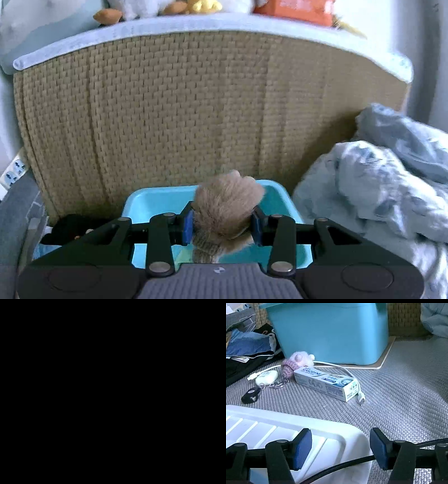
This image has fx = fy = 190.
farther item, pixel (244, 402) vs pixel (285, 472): pixel (244, 402)
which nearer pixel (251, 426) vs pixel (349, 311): pixel (251, 426)
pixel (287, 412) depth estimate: 26.4 cm
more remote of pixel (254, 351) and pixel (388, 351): pixel (254, 351)
